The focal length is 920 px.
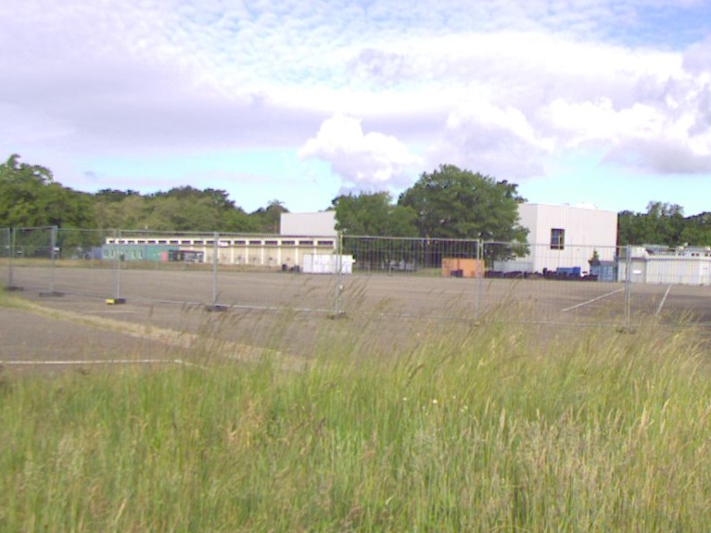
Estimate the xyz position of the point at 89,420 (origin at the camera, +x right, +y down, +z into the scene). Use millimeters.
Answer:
(-1607, 909, 5761)

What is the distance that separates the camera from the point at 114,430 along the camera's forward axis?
17.6 ft

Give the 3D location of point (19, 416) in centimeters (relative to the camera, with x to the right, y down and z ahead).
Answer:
(-202, 88, 578)

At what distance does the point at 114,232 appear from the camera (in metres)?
26.1

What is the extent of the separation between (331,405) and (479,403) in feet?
2.96

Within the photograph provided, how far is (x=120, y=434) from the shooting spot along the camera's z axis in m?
5.19

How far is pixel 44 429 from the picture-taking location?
564cm

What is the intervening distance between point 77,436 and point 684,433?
152 inches

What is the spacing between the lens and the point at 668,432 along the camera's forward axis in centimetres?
604

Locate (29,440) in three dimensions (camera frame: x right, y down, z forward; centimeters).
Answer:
(-186, 97, 546)

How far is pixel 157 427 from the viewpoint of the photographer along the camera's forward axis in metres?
4.90

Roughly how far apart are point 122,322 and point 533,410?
15748mm

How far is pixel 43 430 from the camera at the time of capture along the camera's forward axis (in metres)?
5.49

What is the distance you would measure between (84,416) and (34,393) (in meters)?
0.56

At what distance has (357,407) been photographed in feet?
18.9

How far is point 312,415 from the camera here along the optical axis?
5.35 m
